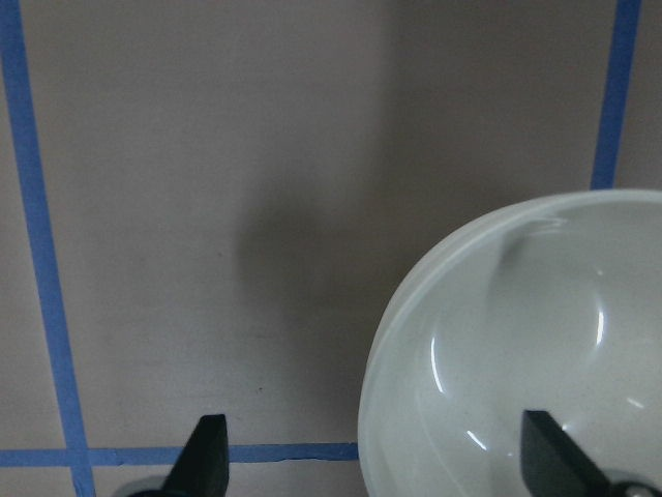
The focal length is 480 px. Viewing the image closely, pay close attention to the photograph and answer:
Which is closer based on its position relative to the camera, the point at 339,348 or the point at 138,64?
the point at 138,64

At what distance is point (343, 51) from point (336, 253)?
0.269 feet

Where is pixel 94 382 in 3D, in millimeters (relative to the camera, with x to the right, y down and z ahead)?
(-110, 61, 220)

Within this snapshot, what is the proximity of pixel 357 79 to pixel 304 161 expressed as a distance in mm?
38

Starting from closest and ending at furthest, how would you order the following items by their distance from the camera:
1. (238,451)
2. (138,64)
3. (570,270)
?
(138,64)
(570,270)
(238,451)

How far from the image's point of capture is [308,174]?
0.199m

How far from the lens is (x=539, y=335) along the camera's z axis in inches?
8.70

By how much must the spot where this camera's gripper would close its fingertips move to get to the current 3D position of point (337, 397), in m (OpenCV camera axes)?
(-0.011, 0.012, 0.068)

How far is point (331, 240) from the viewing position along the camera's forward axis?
207 mm

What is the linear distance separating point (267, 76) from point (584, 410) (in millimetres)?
204

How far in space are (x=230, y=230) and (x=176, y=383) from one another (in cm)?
7.8

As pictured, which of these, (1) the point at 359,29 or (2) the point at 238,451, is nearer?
(1) the point at 359,29

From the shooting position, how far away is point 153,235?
0.204 meters

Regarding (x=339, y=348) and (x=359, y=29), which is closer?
(x=359, y=29)

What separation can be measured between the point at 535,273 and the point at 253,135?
0.135 metres

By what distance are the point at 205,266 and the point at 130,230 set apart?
1.35 inches

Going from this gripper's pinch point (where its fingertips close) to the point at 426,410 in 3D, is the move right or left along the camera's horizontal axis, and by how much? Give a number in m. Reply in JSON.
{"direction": "right", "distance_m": 0.030}

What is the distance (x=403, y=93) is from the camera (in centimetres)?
19.3

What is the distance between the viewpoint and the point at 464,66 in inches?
7.52

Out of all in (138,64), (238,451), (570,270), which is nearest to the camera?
(138,64)

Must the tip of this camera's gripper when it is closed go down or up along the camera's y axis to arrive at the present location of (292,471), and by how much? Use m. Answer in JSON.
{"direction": "down", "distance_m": 0.052}

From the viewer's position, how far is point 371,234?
0.207 metres

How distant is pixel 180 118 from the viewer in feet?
0.628

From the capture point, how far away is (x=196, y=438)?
0.129 meters

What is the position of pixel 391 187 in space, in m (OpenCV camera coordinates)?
(0.024, -0.026, 0.202)

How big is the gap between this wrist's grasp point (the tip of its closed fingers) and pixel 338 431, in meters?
0.080

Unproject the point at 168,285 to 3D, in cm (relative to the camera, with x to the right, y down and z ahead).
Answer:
(-7.2, 1.5, 21.0)
